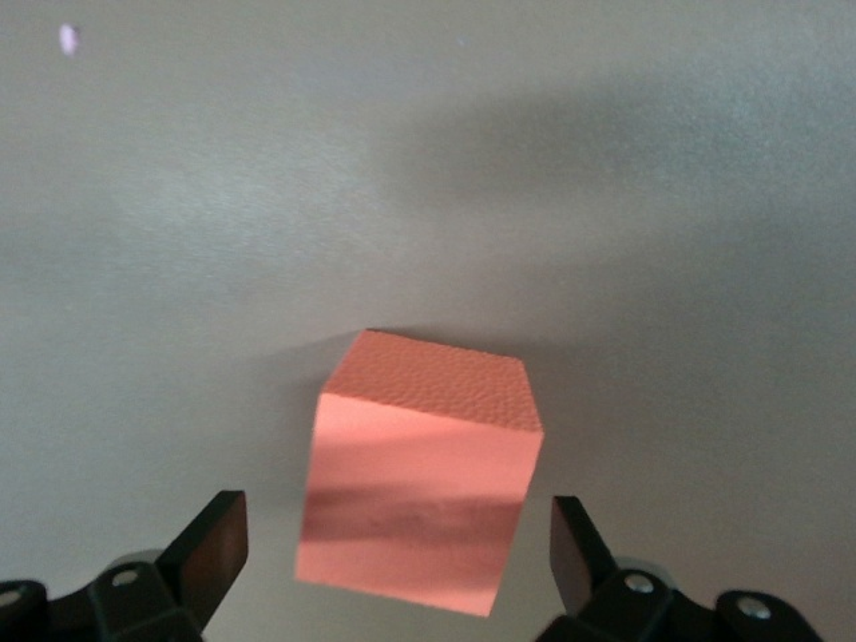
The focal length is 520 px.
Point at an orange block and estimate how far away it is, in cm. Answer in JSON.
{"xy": [430, 435], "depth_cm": 13.8}
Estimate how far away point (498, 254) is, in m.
0.183
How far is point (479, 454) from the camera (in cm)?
13.8
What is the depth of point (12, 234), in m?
0.188
